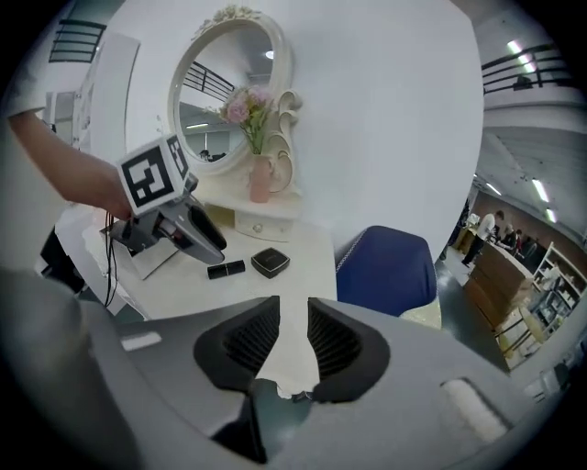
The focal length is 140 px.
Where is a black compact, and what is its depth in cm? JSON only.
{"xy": [270, 262], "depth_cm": 28.4}
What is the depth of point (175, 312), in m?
0.170
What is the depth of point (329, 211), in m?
0.476
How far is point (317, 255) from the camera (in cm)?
34.6
